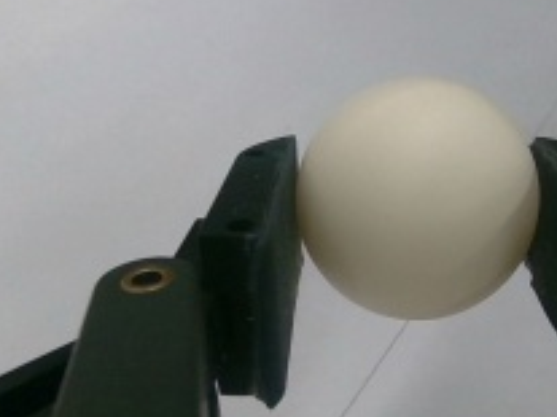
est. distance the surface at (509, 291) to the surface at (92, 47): 9 in
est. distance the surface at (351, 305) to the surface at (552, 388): 3 in
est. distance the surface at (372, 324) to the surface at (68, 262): 5 in
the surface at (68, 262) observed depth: 9 in
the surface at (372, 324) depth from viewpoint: 9 in
